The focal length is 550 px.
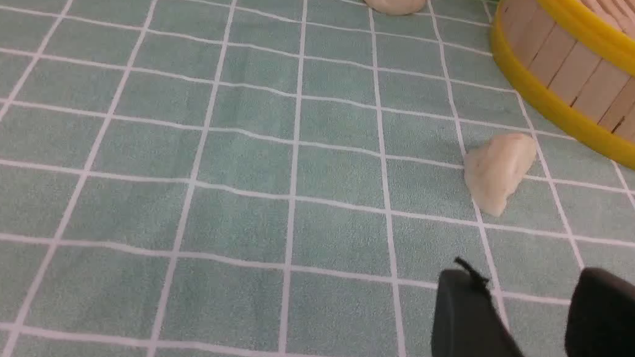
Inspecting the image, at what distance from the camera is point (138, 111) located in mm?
286

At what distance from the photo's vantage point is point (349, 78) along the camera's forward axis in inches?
13.64

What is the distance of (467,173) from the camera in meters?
0.306

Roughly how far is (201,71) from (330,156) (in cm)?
9.3

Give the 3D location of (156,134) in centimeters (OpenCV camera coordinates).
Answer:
(-8.1, -2.2, 27.8)

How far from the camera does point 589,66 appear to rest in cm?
32.7

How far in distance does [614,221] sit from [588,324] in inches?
8.85

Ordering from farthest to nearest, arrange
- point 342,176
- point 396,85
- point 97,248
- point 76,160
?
point 396,85, point 342,176, point 76,160, point 97,248

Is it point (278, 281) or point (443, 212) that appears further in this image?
point (443, 212)

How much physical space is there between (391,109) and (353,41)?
7.1 cm

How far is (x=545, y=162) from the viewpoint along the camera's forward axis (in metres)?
0.330

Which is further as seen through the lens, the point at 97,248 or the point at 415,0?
the point at 415,0

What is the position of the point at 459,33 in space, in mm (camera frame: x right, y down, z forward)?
(107, -109, 416)

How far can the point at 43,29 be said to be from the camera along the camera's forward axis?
317 millimetres

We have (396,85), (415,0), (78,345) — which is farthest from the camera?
(415,0)

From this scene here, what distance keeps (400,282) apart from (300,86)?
139mm

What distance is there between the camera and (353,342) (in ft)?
0.727

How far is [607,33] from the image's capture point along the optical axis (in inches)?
12.40

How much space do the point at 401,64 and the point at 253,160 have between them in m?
0.143

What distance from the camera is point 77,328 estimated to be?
20.1cm

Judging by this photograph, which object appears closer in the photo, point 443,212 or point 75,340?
point 75,340

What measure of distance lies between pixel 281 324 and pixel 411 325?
2.16 inches

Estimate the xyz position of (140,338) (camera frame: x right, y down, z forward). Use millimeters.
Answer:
(-65, 58, 204)
